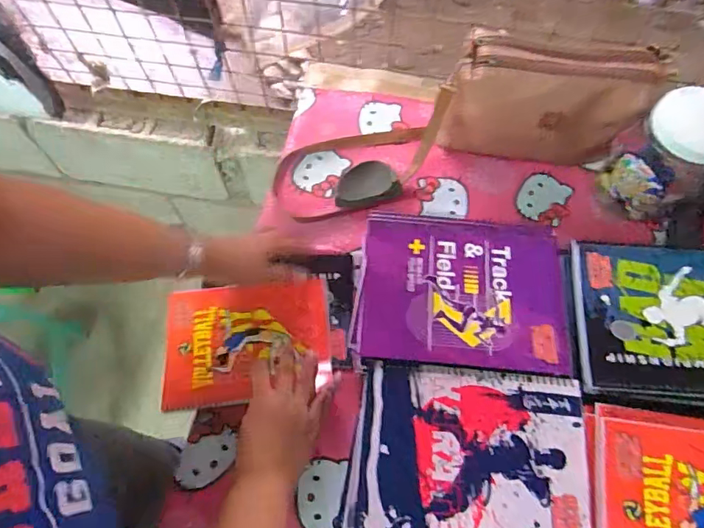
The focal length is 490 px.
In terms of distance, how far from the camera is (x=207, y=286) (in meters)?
0.625

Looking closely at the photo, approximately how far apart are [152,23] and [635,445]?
2.828 feet

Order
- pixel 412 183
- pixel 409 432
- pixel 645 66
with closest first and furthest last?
1. pixel 409 432
2. pixel 645 66
3. pixel 412 183

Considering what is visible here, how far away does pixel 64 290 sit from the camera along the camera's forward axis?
126.6cm

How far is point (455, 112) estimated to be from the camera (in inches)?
25.44

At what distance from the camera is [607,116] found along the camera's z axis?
0.607 meters

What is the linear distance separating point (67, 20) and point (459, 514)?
2.979 feet

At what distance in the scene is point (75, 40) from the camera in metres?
0.834

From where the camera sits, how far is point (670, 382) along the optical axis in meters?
0.461

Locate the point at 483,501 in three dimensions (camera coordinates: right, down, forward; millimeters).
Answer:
(112, 203, 417)

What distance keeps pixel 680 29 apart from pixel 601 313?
1.362 feet

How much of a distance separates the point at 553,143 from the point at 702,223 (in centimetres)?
20.9

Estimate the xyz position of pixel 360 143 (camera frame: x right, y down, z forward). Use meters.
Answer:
(0.012, -0.178, 0.719)

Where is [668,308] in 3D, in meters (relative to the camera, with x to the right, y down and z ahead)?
(0.313, 0.045, 0.485)

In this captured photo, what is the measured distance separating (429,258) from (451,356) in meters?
0.104

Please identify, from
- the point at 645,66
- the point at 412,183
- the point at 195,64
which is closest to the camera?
the point at 645,66

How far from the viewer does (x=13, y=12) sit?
78.8cm

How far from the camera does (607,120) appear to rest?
2.015ft

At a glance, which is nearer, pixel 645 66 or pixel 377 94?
pixel 645 66

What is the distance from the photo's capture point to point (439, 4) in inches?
26.41

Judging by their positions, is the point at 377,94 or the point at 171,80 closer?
the point at 377,94

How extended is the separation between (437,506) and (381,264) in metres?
0.228

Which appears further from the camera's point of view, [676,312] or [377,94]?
[377,94]
